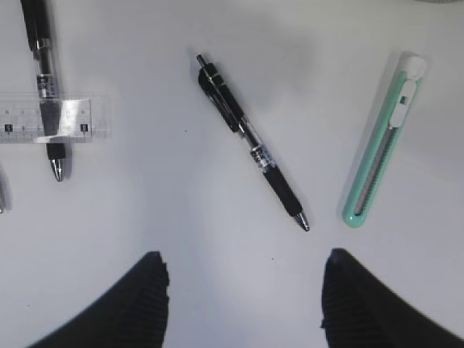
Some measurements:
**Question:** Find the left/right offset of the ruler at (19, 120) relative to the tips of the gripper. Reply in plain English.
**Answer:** Laterally, the ruler at (19, 120) lies away from the gripper tips by 0.148 meters left.

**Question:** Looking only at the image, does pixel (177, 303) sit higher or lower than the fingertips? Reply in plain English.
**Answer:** Pixel (177, 303) is lower in the image.

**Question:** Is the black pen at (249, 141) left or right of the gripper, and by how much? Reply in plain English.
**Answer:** The lateral move that lines the hand up with the black pen at (249, 141) is 0.008 meters right.

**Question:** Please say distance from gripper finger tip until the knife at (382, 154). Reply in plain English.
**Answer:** The separation between the fingertips and the knife at (382, 154) measures 0.196 meters.

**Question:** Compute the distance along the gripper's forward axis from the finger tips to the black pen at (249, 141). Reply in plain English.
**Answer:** Looking down the gripper's axis, the fingertips are behind the black pen at (249, 141) by 0.166 meters.

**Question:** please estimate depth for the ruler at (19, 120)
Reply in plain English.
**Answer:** By my estimate, the ruler at (19, 120) is 0.271 meters from the camera.

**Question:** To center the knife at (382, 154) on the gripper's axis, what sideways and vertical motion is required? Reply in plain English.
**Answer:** To line the gripper up with the knife at (382, 154) in its own frame, it should move 0.103 meters right and 0.029 meters down.

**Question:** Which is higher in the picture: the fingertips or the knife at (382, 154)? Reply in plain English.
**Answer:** In the picture, the knife at (382, 154) appears higher than the fingertips.

